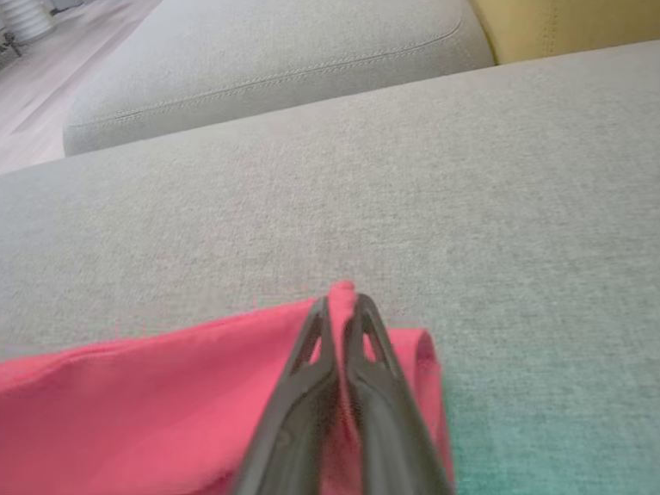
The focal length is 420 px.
**Question:** How far is the spot at [57, 34] from me, looking through this camera, in inches? Round it. Say it as you would aloud.
**Answer:** one hundred thirteen inches

**Question:** Camera-to-spot at [64, 472] range, in inches? Round it. Say it as you would aloud.
**Answer:** five inches

**Question:** Figure out whether the spot at [285, 139] or the spot at [467, 451] is nearer the camera.
**Answer:** the spot at [467, 451]

**Question:** Not the pixel distance, the real one: how far is the spot at [48, 68] from the spot at [224, 79], in inches? Round it. Say it as you would aloud.
**Answer:** ninety-two inches

**Question:** farther from camera: the spot at [224, 79] or the spot at [304, 197]?
**Answer:** the spot at [224, 79]

**Question:** How far back from the lens is the spot at [48, 68], in inches? Round it. Say it as you would aloud.
**Answer:** eighty-nine inches

